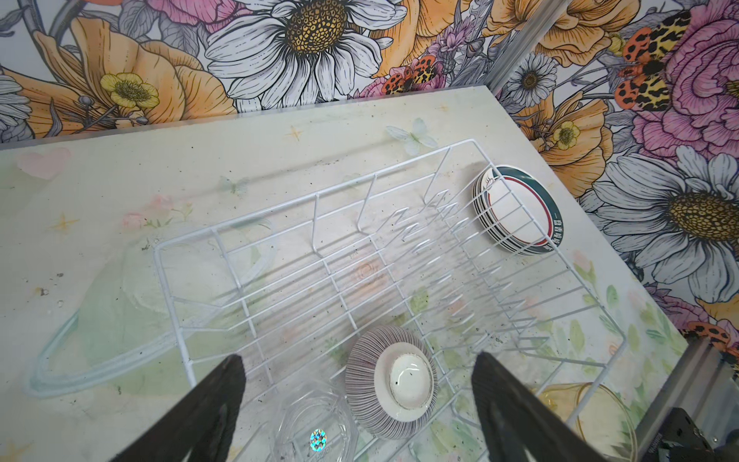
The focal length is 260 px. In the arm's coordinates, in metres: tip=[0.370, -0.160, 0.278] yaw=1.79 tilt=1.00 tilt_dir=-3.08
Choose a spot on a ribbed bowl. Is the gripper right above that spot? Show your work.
Ribbed bowl: pixel (393, 386)
Where the gripper would land: (304, 378)
Error right in the image ≈ 0.084 m
Error up in the image ≈ -0.008 m
Image right, in the arm's axes = (cos(yaw), sin(yaw)) = (cos(1.79), sin(1.79)) = (-0.217, 0.976)
Image up, in the arm's axes = (-sin(yaw), cos(yaw)) = (-0.976, -0.217)
Move = error right · image right + error up · image up = 0.084 · (-0.217, 0.976) + (-0.008) · (-0.976, -0.217) = (-0.010, 0.084) m
Goal = tip + move = (0.370, -0.160) + (-0.010, 0.084) = (0.360, -0.076) m
Distance to move = √((-0.010)² + 0.084²) = 0.085 m
Lined up (within 0.02 m)? 0.085 ≥ 0.02, so no
